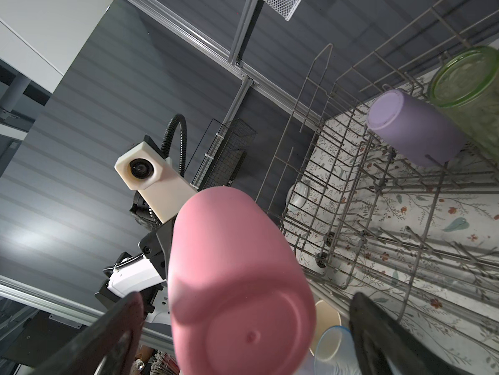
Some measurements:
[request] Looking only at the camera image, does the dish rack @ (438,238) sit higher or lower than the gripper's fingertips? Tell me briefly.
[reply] The dish rack @ (438,238) is higher in the camera image.
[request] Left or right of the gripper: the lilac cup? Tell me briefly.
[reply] right
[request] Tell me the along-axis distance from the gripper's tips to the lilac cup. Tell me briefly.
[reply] 24.3 centimeters ahead.
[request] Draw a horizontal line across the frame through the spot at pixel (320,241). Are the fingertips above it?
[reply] No.
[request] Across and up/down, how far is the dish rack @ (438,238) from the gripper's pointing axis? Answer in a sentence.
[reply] It's 31.2 centimeters right and 13.8 centimeters down.
